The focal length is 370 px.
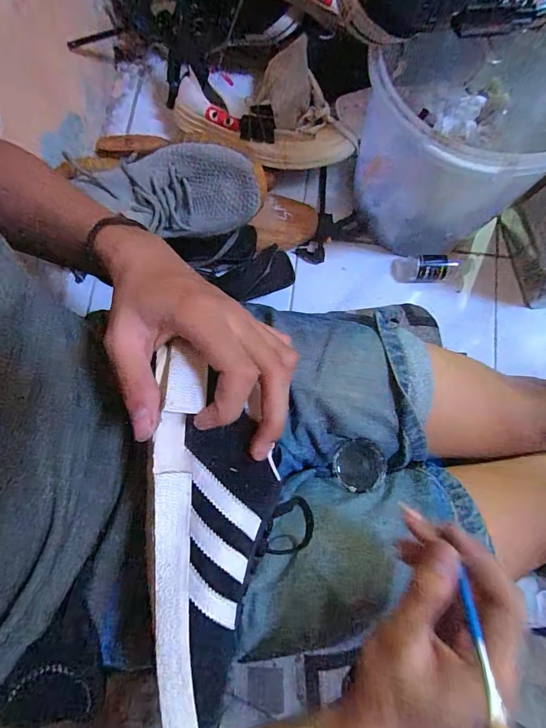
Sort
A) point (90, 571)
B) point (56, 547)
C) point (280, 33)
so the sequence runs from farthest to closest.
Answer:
1. point (280, 33)
2. point (90, 571)
3. point (56, 547)

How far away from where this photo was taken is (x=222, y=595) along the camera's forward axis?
0.692 ft

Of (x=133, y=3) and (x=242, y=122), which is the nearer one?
(x=242, y=122)

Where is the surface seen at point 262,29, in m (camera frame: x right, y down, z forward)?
(-0.016, -0.501, 0.556)

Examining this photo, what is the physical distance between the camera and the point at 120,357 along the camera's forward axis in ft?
0.680

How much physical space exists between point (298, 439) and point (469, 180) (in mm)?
373

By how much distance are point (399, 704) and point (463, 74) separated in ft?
2.103

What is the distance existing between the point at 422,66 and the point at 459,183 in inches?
6.18

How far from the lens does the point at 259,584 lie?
29.2 cm

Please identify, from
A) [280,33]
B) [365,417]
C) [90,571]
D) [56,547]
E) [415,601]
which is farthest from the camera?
[280,33]

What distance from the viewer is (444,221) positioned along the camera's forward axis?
1.644 ft

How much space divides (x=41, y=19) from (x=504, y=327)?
2.459 feet

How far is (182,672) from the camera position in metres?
0.198

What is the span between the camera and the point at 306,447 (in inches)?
14.59

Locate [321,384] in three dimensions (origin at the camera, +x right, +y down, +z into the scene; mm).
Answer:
(45, 19, 346)

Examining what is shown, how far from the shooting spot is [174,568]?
0.214 m

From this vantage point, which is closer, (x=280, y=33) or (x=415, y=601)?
(x=415, y=601)

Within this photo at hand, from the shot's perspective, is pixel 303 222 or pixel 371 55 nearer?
pixel 371 55

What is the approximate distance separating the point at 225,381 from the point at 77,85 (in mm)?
604

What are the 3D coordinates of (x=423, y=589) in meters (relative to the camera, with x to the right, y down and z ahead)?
(0.084, 0.126, 0.207)

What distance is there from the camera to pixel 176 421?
0.219 metres

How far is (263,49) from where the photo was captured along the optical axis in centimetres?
58.7

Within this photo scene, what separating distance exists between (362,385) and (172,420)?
199mm
